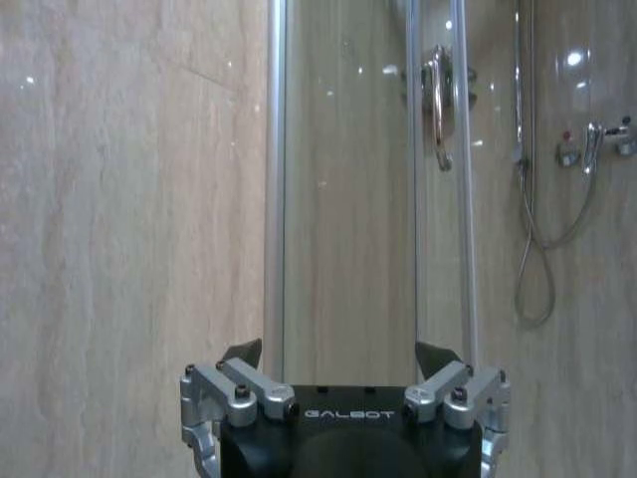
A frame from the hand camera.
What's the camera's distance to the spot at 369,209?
25 inches
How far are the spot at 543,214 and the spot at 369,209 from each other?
33 inches
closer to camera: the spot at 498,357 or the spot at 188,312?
The spot at 188,312
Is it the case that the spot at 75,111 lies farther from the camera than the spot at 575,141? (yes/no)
No
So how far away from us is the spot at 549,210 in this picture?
44 inches
